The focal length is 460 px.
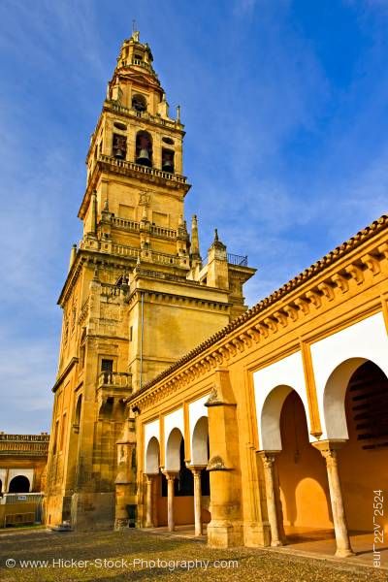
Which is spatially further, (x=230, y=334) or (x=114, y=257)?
(x=114, y=257)

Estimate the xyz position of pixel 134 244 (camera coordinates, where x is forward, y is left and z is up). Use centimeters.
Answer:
(3341, 431, 333)

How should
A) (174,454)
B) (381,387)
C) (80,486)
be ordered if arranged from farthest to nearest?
(80,486) → (174,454) → (381,387)

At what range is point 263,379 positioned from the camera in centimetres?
1270

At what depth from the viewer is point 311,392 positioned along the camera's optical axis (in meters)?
10.6

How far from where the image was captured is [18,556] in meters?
13.2

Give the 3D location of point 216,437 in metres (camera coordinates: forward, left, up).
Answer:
(13.55, -0.67, -4.31)

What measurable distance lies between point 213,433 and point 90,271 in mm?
18575

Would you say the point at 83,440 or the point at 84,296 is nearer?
the point at 83,440

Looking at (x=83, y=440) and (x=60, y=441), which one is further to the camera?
(x=60, y=441)

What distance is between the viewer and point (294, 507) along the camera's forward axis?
15750 millimetres

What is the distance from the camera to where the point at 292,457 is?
16062 mm

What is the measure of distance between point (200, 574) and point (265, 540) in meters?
3.71

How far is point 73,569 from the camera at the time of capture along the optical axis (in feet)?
33.3

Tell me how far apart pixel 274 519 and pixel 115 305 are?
17.6 metres

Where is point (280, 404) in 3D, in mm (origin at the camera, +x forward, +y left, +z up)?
(12742, -2394, -3116)

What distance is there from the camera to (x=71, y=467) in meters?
25.7

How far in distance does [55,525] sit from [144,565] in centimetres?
1788

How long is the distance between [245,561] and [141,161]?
1309 inches

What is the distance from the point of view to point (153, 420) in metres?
20.3

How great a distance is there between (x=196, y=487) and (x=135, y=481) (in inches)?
258

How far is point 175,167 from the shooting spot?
39625 millimetres

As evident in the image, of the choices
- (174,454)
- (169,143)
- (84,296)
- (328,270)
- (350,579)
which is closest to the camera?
(350,579)
